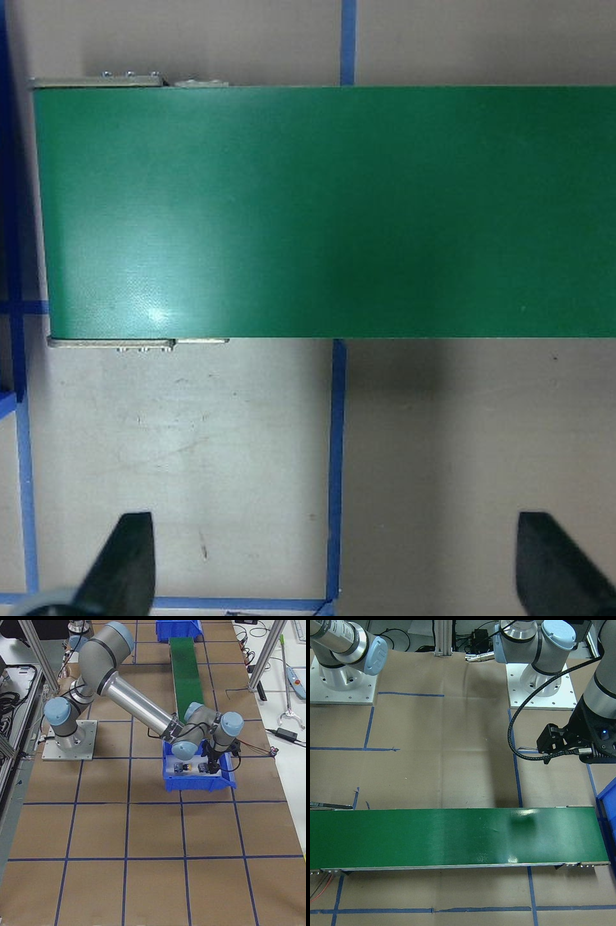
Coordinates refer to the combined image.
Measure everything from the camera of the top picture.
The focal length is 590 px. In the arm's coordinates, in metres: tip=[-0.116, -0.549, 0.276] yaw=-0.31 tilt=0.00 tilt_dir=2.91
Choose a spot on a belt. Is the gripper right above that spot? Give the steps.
Belt: at (368, 212)
Spot straight below the gripper: (315, 344)
Offset right in the image: about 0.032 m
Offset up in the image: about 0.092 m
Image right, in the arm's axes = (cos(yaw), sin(yaw)) = (cos(-0.31), sin(-0.31)) = (0.952, -0.305)
Image up, in the arm's axes = (-sin(yaw), cos(yaw)) = (0.305, 0.952)
Move = offset right * image right + offset up * image up = 0.032 * (0.952, -0.305) + 0.092 * (0.305, 0.952) = (0.059, 0.078) m
Goal = tip + move = (-0.116, -0.549) + (0.059, 0.078) = (-0.057, -0.471) m
Distance to move = sqrt(0.059^2 + 0.078^2) = 0.098 m
Lined up (within 0.02 m)? 0.098 >= 0.02, so no
